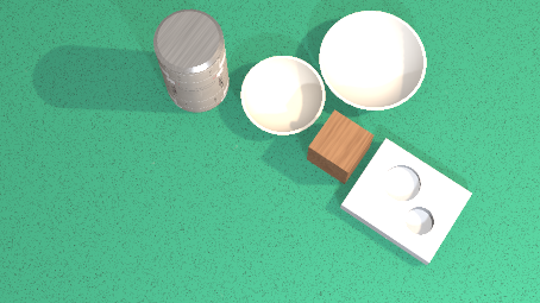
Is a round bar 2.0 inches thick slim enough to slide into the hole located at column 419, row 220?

no

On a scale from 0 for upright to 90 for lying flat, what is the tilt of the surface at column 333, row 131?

90°

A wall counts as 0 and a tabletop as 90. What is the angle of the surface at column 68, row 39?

90°

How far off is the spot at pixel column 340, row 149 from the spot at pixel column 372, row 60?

5.0 inches

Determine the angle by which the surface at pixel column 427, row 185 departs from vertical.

89°

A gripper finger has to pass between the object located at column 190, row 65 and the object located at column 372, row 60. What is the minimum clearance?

3.8 inches

